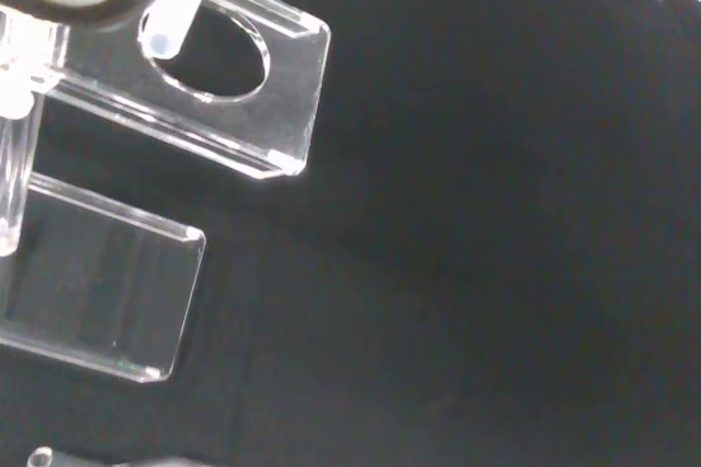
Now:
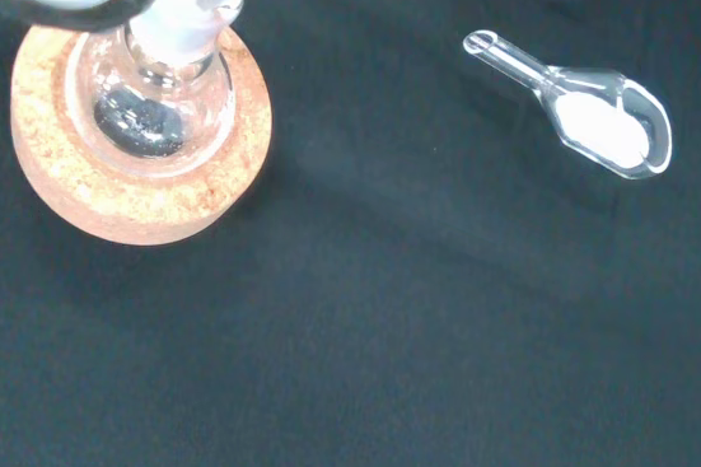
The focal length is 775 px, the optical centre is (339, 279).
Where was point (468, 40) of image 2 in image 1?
[31, 459]
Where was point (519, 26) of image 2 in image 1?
[98, 424]
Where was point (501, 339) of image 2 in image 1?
out of view
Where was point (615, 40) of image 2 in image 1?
[205, 409]
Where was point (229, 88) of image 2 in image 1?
out of view
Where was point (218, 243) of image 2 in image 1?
out of view
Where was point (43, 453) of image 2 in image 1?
out of view
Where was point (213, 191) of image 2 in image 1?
out of view
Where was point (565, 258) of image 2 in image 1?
out of view
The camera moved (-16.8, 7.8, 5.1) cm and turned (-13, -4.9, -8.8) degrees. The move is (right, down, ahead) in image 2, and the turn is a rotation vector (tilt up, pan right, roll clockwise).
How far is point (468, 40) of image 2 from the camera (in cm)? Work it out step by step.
Match in image 1: (31, 459)
Lens distortion: small
Corrected for the turn = (31, 459) rotated by (13, 4.9, 8.8) degrees = (101, 236)
Shift in x = 101 - 468 = -367 px
Pixels from centre = 101 - 339 = -238 px
Depth = (focal length * move right - pixels from centre * move ahead) / shift = (775 * (-16.8) - (-238) * 5.1) / (-367) = (-13020 - (-1213.8)) / (-367) = -11806.2 / (-367) = 32.2 cm
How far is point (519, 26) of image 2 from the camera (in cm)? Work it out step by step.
Match in image 1: (98, 424)
Lens distortion: small
Corrected for the turn = (98, 424) rotated by (13, 4.9, 8.8) degrees = (166, 214)
Shift in x = 166 - 519 = -353 px
Pixels from centre = 166 - 339 = -173 px
Depth = (focal length * move right - pixels from centre * move ahead) / shift = (775 * (-16.8) - (-173) * 5.1) / (-353) = (-13020 - (-882.3)) / (-353) = -12137.7 / (-353) = 34.4 cm
